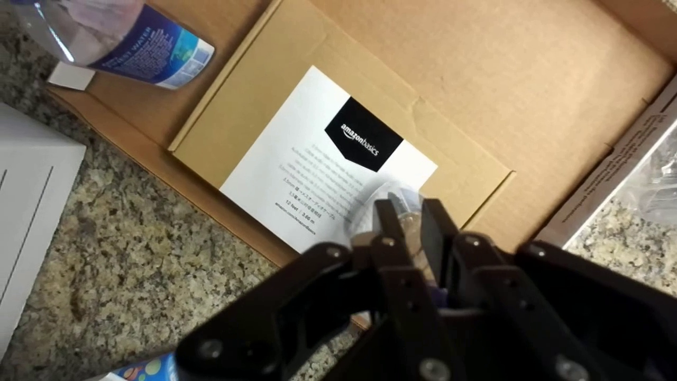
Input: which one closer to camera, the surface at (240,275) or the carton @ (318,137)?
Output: The carton @ (318,137)
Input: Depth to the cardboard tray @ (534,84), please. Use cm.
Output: About 32.2 centimetres
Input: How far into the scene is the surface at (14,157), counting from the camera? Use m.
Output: About 0.280 metres
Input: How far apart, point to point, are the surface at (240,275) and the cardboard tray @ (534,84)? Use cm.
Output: About 30.7 centimetres
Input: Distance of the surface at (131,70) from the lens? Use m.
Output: About 0.244 metres
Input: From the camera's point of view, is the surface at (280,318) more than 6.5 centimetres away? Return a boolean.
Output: True
